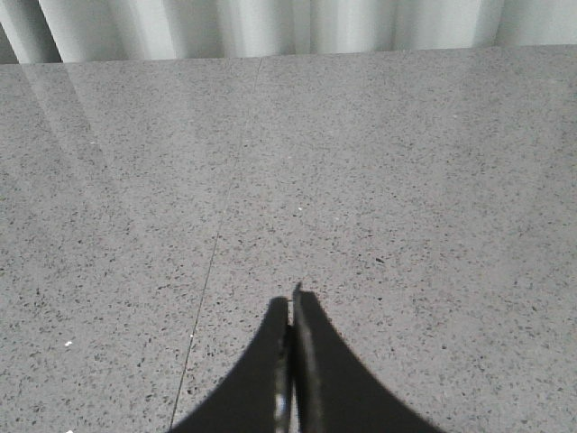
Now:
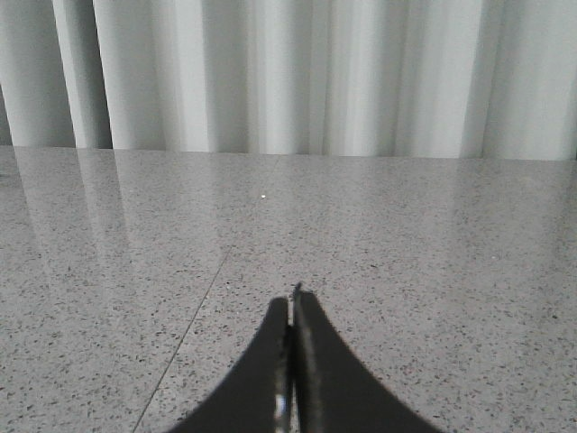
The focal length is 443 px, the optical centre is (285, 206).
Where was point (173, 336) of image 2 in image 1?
[168, 398]
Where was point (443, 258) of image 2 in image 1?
[457, 237]
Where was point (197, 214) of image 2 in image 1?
[174, 179]
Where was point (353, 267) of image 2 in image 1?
[358, 261]
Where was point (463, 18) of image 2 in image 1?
out of view
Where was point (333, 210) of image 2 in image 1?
[329, 160]
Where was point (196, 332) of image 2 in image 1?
[192, 389]
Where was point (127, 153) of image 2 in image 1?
[79, 70]
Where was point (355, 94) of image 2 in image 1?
out of view
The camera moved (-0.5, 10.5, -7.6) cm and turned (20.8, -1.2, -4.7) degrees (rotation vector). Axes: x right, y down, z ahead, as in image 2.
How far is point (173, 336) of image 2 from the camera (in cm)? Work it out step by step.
In image 1: (168, 398)
Lens distortion: small
Without the rotation = (168, 398) rotated by (-20.8, 1.2, 4.7) degrees = (120, 620)
Shift in y = 620 - 336 = 284 px
Pixels from centre = 620 - 206 = 414 px
Depth = (focal length * move down - pixels from centre * move ahead) / shift = (443 * 10.5 - 414 * (-7.6)) / 284 = (4651.5 - (-3146.4)) / 284 = 7797.9 / 284 = 27.5 cm
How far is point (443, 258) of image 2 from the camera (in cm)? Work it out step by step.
In image 1: (457, 237)
Lens distortion: small
Without the rotation = (457, 237) rotated by (-20.8, 1.2, 4.7) degrees = (476, 429)
Shift in y = 429 - 258 = 171 px
Pixels from centre = 429 - 206 = 223 px
Depth = (focal length * move down - pixels from centre * move ahead) / shift = (443 * 10.5 - 223 * (-7.6)) / 171 = (4651.5 - (-1694.8)) / 171 = 6346.3 / 171 = 37.1 cm
